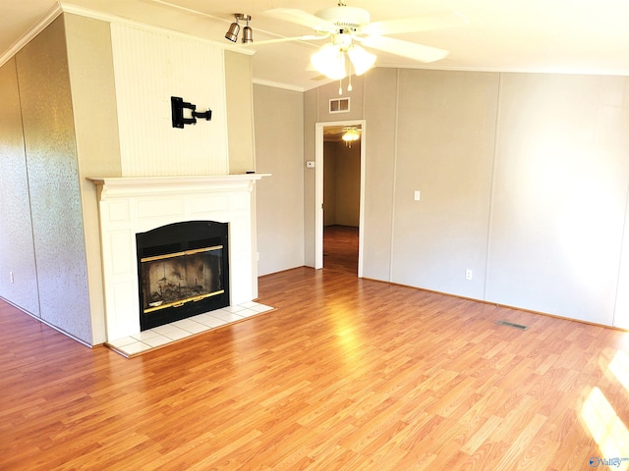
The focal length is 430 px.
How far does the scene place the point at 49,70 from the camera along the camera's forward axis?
3568 mm

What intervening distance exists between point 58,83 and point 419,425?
12.2 feet

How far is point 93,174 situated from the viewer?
3545 mm

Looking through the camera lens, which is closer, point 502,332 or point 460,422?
point 460,422

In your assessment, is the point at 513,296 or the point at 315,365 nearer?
the point at 315,365

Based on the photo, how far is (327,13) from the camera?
2.13m

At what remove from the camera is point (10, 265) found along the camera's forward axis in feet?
15.8

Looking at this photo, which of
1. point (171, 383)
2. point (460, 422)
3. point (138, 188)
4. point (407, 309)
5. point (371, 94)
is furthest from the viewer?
point (371, 94)

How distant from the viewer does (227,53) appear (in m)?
4.43

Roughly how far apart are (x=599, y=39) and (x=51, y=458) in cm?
445

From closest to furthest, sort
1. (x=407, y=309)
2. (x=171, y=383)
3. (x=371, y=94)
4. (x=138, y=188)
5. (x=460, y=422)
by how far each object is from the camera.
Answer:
(x=460, y=422) < (x=171, y=383) < (x=138, y=188) < (x=407, y=309) < (x=371, y=94)

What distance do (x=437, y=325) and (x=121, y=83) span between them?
12.1 ft

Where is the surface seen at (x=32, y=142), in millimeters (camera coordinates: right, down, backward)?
(-2619, -864, -3990)

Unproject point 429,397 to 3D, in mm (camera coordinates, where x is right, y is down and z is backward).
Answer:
(791, 1114, -2938)

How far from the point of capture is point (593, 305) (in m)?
4.33

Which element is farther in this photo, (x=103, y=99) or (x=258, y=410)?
(x=103, y=99)

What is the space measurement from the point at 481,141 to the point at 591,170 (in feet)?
3.71

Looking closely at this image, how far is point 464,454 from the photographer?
236 cm

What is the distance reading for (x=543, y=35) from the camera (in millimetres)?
3199

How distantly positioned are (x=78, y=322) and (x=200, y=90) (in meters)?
2.45

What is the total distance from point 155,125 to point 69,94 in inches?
28.5

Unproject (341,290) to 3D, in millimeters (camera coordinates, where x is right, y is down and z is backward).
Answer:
(346, 712, -5496)

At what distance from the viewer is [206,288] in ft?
15.1
